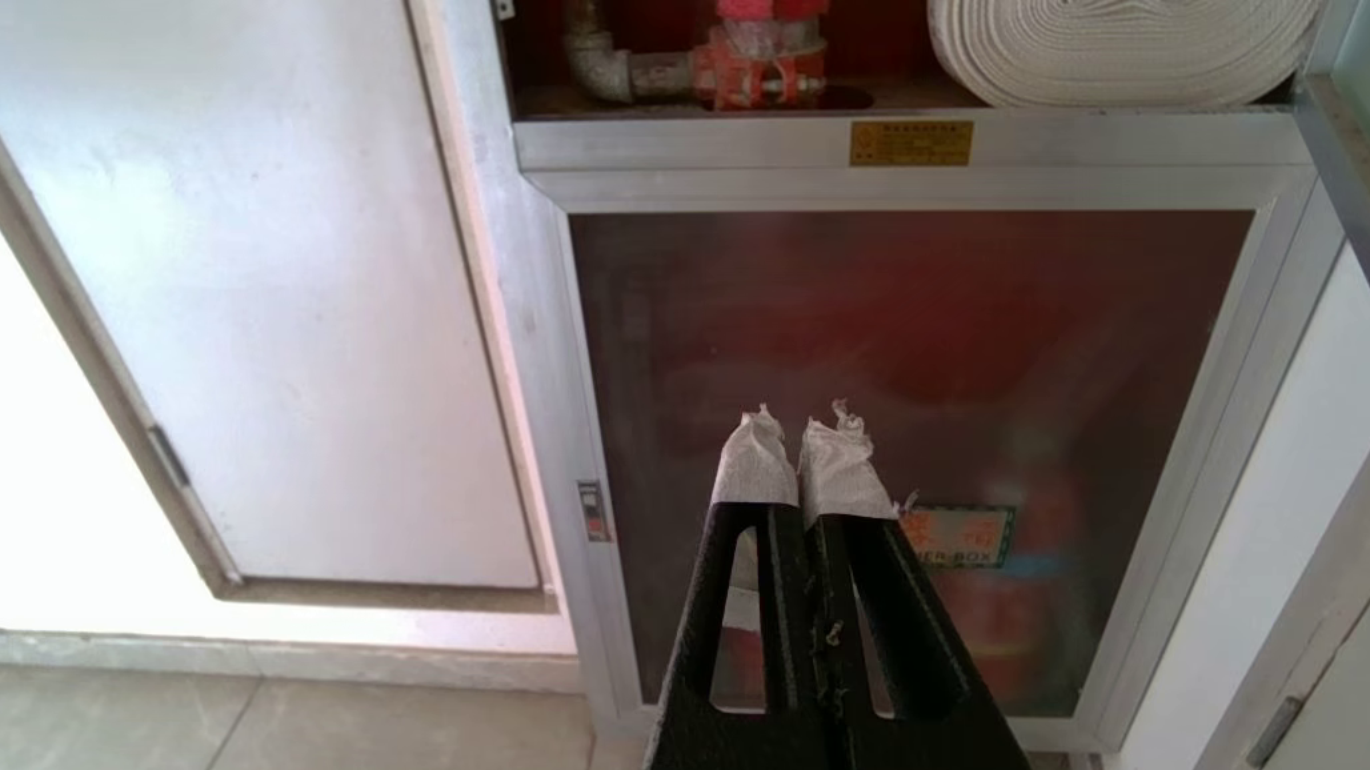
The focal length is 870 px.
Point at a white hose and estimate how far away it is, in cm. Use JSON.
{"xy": [1200, 55], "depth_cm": 62.3}
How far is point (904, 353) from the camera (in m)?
0.777
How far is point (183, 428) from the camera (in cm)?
119.2
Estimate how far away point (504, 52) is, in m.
0.651
